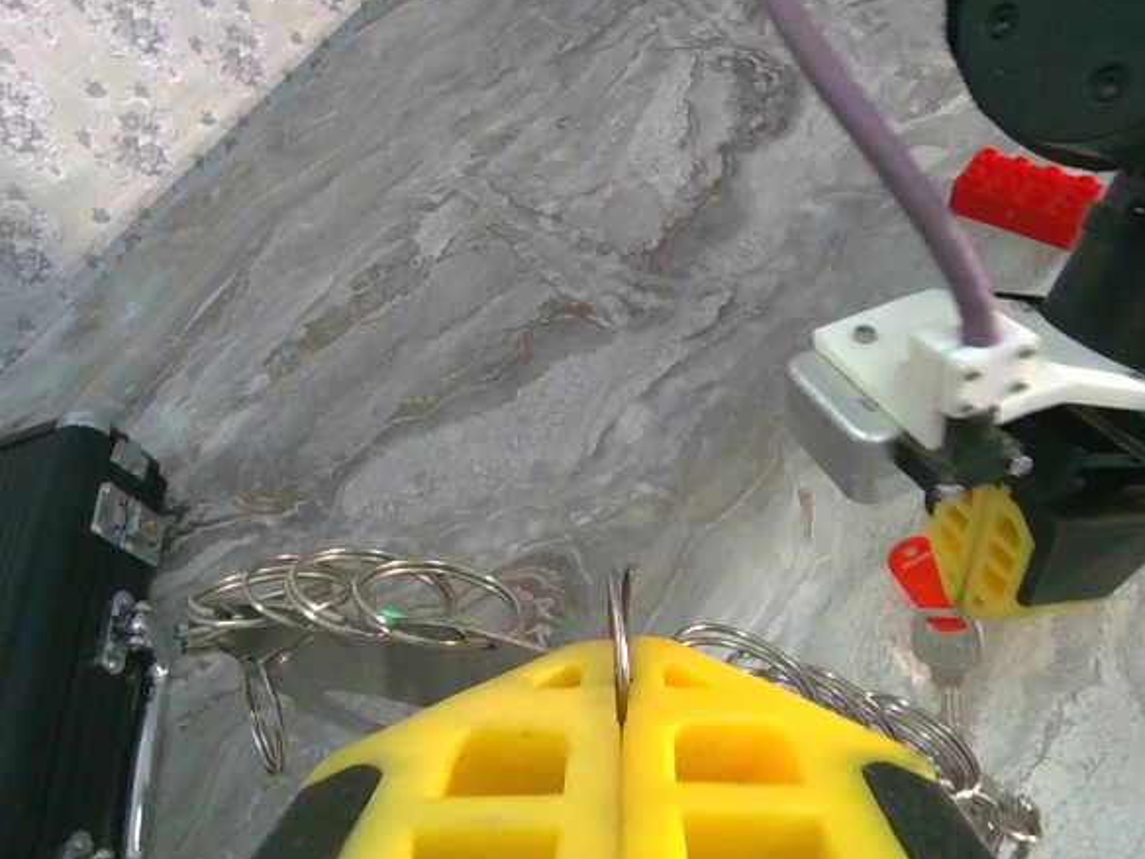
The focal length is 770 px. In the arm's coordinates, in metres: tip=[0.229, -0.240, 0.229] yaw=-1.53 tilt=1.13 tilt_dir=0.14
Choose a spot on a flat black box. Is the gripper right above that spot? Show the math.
Flat black box: at (38, 652)
Where the gripper would land: below the image
Error right in the image ≈ -0.252 m
Error up in the image ≈ 0.071 m
Image right, in the arm's axes = (cos(yaw), sin(yaw)) = (cos(-1.53), sin(-1.53)) = (0.041, -0.999)
Image up, in the arm's axes = (-sin(yaw), cos(yaw)) = (0.999, 0.041)
Move = error right × image right + error up × image up = -0.252 × (0.041, -0.999) + 0.071 × (0.999, 0.041) = (0.061, 0.255) m
Target = tip + move = (0.229, -0.240) + (0.061, 0.255) = (0.290, 0.015) m
Length of the move = √(0.061² + 0.255²) = 0.262 m
Lined up (within 0.02 m)? 0.262 ≥ 0.02, so no
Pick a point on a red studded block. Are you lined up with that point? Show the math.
Red studded block: at (1028, 191)
Where the gripper would land: below the image
Error right in the image ≈ 0.173 m
Error up in the image ≈ 0.291 m
Image right, in the arm's axes = (cos(yaw), sin(yaw)) = (cos(-1.53), sin(-1.53)) = (0.041, -0.999)
Image up, in the arm's axes = (-sin(yaw), cos(yaw)) = (0.999, 0.041)
Move = error right × image right + error up × image up = 0.173 × (0.041, -0.999) + 0.291 × (0.999, 0.041) = (0.298, -0.161) m
Target = tip + move = (0.229, -0.240) + (0.298, -0.161) = (0.527, -0.401) m
Length of the move = √(0.298² + (-0.161)²) = 0.339 m
Lined up (within 0.02 m)? 0.339 ≥ 0.02, so no
